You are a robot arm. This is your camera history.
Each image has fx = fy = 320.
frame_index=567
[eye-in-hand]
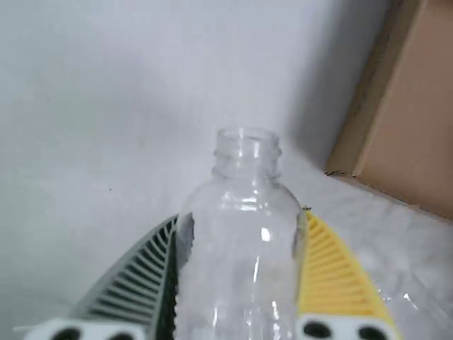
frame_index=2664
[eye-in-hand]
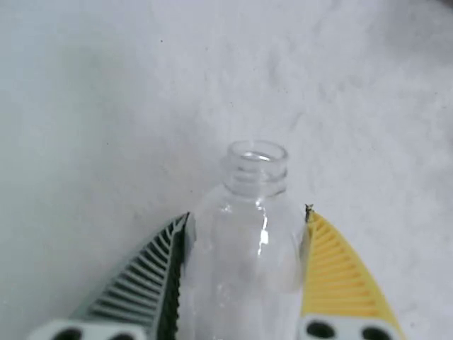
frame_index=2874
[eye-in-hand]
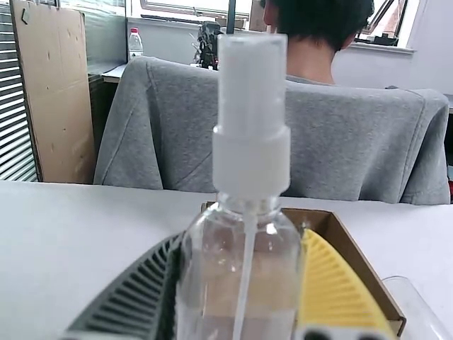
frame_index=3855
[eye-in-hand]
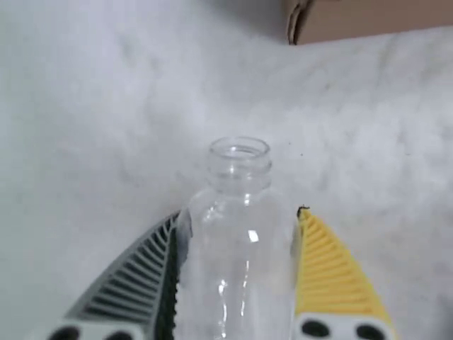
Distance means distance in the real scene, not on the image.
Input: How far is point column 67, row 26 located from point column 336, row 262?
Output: approx. 164 mm
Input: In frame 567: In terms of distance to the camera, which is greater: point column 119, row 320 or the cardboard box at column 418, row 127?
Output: the cardboard box at column 418, row 127
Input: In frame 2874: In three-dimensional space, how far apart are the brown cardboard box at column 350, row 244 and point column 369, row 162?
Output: approx. 270 mm
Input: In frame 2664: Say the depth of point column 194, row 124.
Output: approx. 176 mm
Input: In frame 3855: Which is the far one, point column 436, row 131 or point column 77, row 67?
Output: point column 77, row 67
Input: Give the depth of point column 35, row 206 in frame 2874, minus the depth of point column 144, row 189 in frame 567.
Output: 265 mm
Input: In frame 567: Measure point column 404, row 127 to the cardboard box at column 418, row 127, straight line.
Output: approx. 9 mm
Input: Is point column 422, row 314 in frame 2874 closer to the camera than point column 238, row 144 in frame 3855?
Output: nope
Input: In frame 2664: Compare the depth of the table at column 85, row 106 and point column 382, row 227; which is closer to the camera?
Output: point column 382, row 227
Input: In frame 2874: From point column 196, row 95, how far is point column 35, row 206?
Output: approx. 300 mm
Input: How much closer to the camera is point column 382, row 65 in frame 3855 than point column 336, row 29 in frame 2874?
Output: 502 mm
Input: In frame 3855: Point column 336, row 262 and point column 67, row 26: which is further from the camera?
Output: point column 67, row 26
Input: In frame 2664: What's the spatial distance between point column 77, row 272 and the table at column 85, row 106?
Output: approx. 95 mm
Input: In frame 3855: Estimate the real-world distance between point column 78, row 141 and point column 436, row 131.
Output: approx. 168 mm
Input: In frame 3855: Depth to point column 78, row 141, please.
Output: approx. 163 mm
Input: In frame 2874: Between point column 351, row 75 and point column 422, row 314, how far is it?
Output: approx. 2798 mm
